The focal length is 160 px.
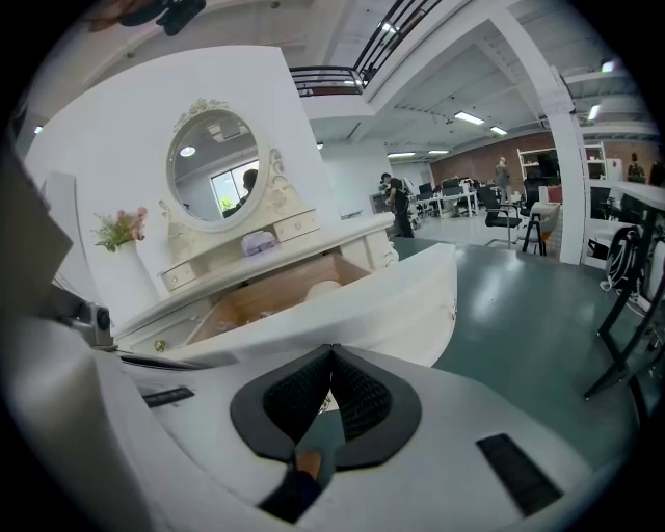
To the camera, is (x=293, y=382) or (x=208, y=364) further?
(x=208, y=364)

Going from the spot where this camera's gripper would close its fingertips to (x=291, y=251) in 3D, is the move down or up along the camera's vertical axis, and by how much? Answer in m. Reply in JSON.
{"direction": "up", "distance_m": 0.079}

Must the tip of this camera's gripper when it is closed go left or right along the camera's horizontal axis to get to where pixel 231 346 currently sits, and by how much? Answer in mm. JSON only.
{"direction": "left", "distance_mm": 81}

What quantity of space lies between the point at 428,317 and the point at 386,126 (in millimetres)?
4208

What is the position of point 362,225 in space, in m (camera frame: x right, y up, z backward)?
(0.063, 0.088, -0.339)

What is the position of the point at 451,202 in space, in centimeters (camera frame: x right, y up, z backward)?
(361.1, 194.5, -394.8)

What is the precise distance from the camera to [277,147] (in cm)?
58.2

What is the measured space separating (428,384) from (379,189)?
13.771 feet

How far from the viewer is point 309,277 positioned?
39.5 centimetres

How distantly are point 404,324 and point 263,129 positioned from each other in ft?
2.864

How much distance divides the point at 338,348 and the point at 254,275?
26.0 cm

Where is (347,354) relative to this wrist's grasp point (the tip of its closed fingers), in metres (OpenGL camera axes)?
(0.016, -0.005, 0.014)

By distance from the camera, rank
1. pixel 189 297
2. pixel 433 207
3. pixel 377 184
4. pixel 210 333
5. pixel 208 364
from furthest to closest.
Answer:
pixel 433 207
pixel 377 184
pixel 189 297
pixel 210 333
pixel 208 364

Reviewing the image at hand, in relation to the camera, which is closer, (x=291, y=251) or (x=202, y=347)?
(x=202, y=347)

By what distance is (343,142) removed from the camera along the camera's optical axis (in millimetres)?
3170

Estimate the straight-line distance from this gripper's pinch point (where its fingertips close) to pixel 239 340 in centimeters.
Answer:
7.5

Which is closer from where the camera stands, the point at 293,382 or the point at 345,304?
the point at 293,382

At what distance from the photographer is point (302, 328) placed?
112 millimetres

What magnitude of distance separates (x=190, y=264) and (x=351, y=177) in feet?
12.133

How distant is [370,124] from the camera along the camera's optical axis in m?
2.338

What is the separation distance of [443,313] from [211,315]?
369 mm

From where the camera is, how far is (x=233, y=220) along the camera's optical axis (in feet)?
1.942

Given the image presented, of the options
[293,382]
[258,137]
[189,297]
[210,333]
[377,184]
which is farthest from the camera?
[377,184]

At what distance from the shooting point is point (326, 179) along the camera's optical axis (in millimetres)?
710

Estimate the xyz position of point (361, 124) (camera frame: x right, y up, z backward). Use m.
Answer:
(0.537, 2.766, -2.427)

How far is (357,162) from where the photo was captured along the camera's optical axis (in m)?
3.355

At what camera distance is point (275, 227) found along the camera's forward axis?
555 mm
